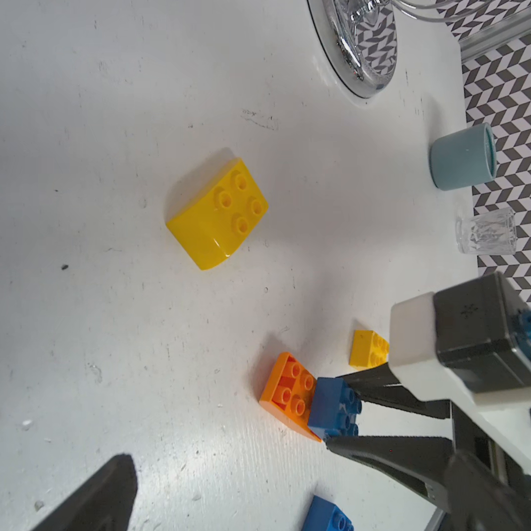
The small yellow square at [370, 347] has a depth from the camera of 11.7 in.
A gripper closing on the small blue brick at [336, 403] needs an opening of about 1.3 in.
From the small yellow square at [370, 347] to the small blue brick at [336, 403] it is 3.6 in.
